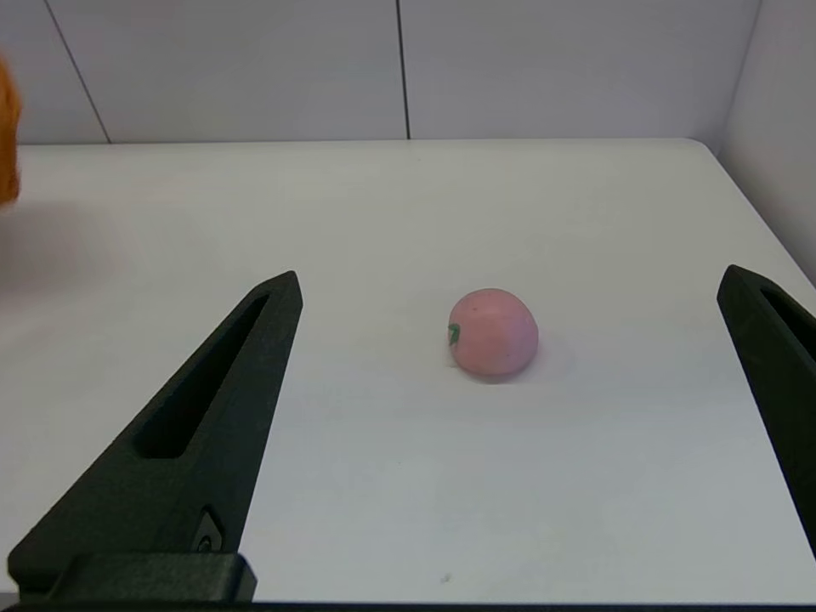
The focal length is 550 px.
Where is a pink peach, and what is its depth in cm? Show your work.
Location: (493, 325)
Edges: (493, 288), (493, 376)
Size in pixels = 376 - 288 = 88 px
Actual size ~ 5.7 cm
Distance = focal length * actual size / size in pixels = 550 * 5.7 / 88 = 35.6 cm
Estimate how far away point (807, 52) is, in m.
0.506
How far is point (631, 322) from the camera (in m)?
0.418
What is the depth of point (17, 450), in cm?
33.9
